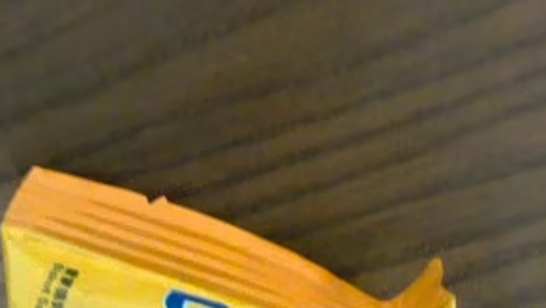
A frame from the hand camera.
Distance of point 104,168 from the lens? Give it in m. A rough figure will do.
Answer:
0.09
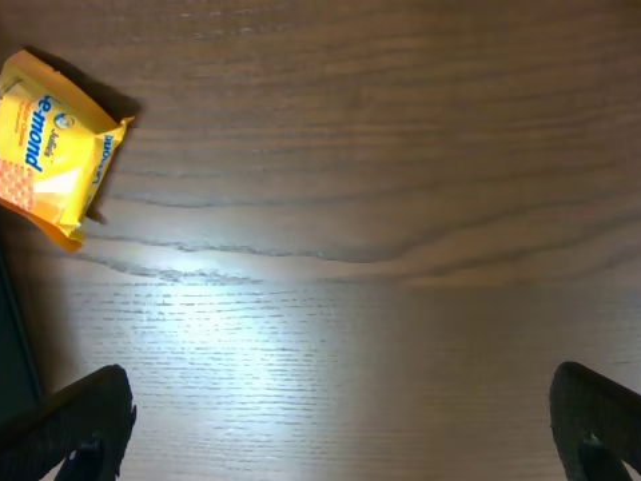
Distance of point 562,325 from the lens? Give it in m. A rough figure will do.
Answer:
0.25
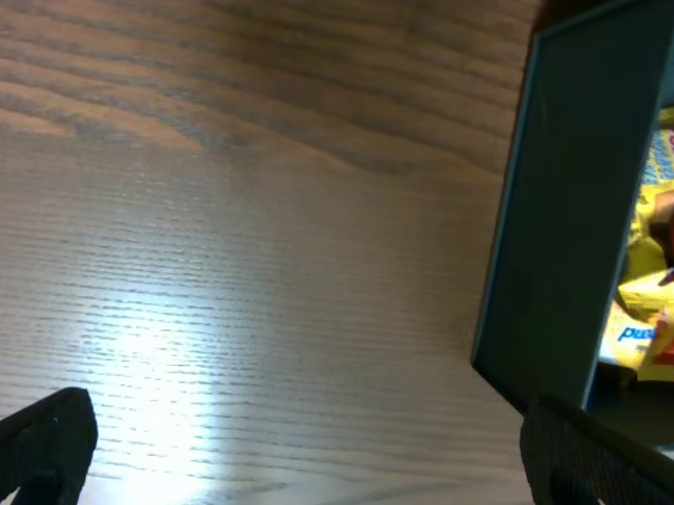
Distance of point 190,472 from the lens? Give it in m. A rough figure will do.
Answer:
0.25
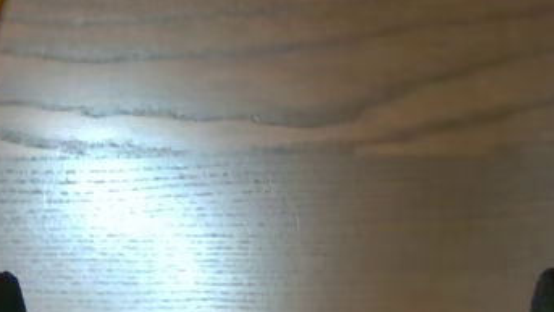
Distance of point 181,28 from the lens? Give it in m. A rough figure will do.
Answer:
0.22
